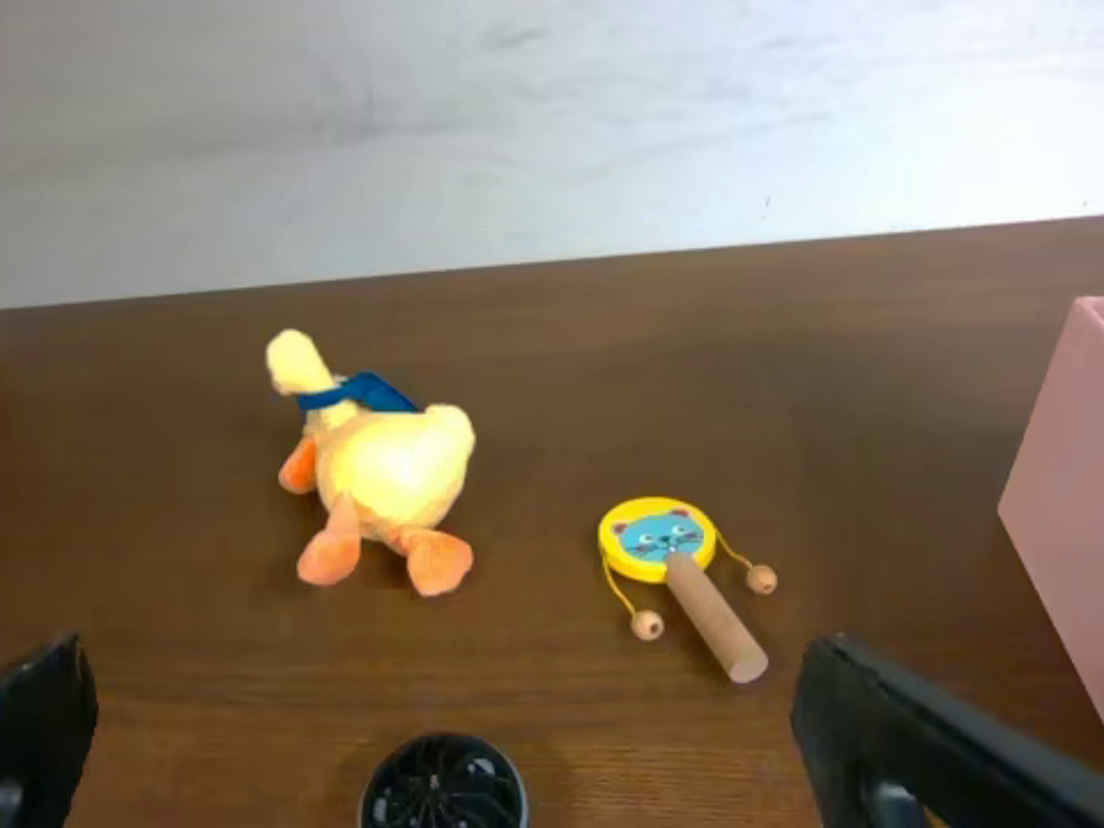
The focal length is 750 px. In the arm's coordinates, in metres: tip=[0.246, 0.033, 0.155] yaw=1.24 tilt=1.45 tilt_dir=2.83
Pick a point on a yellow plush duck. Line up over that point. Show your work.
Yellow plush duck: at (382, 458)
Where the gripper would land: below the picture
Error right in the picture: about -0.046 m
Error up in the picture: about 0.208 m
Picture right, in the arm's axes = (cos(yaw), sin(yaw)) = (cos(1.24), sin(1.24)) = (0.325, 0.946)
Picture up, in the arm's axes = (-sin(yaw), cos(yaw)) = (-0.946, 0.325)
Move = error right * picture right + error up * picture up = -0.046 * (0.325, 0.946) + 0.208 * (-0.946, 0.325) = (-0.212, 0.024) m
Goal = tip + move = (0.246, 0.033) + (-0.212, 0.024) = (0.034, 0.057) m
Length of the move = sqrt((-0.212)^2 + 0.024^2) = 0.213 m
Lined up before the move (within 0.02 m)? 0.213 >= 0.02, so no
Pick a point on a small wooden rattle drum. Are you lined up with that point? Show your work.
Small wooden rattle drum: at (658, 532)
Where the gripper would land: below the picture
Error right in the picture: about 0.072 m
Error up in the picture: about 0.187 m
Picture right, in the arm's axes = (cos(yaw), sin(yaw)) = (cos(1.24), sin(1.24)) = (0.325, 0.946)
Picture up, in the arm's axes = (-sin(yaw), cos(yaw)) = (-0.946, 0.325)
Move = error right * picture right + error up * picture up = 0.072 * (0.325, 0.946) + 0.187 * (-0.946, 0.325) = (-0.154, 0.129) m
Goal = tip + move = (0.246, 0.033) + (-0.154, 0.129) = (0.092, 0.162) m
Length of the move = sqrt((-0.154)^2 + 0.129^2) = 0.201 m
Lined up (within 0.02 m)? 0.201 >= 0.02, so no
